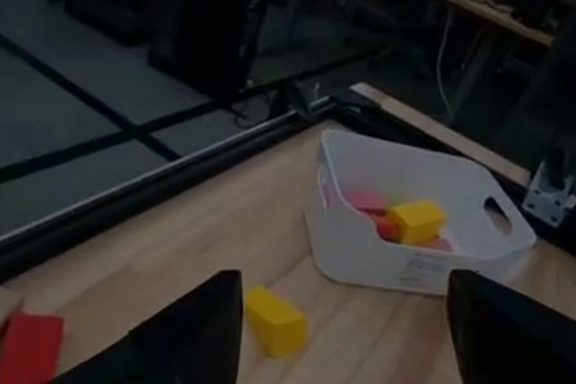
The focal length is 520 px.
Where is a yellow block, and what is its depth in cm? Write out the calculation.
Location: (277, 321)
Endpoints: (258, 287), (294, 350)
Apparent size = sqrt((294 - 258)**2 + (350 - 287)**2) = 73 px
Real size ~ 5.8 cm
Distance = focal length * real size / apparent size = 520 * 5.8 / 73 = 41.3 cm
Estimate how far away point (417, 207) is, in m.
0.510
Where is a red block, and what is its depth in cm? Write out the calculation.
Location: (34, 335)
Endpoints: (1, 349), (56, 366)
Apparent size = sqrt((56 - 1)**2 + (366 - 349)**2) = 58 px
Real size ~ 3.3 cm
Distance = focal length * real size / apparent size = 520 * 3.3 / 58 = 29.6 cm
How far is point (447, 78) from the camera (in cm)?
321.8
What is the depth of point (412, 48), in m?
3.490
